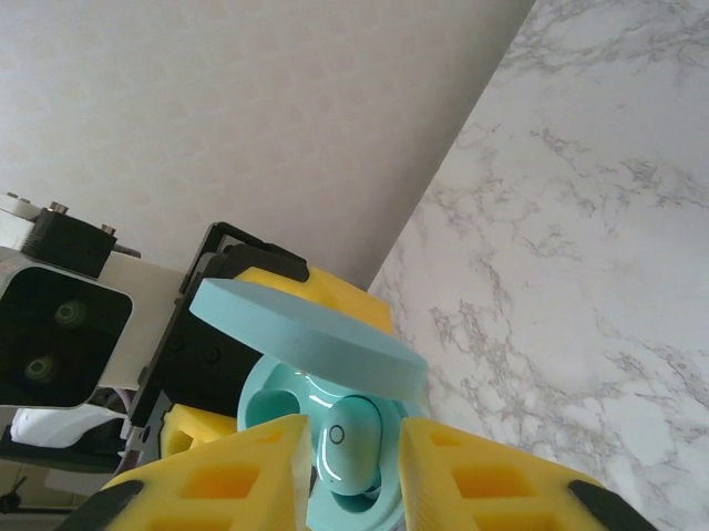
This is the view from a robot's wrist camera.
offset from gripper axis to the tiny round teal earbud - left 0.2 centimeters, then down 0.3 centimeters
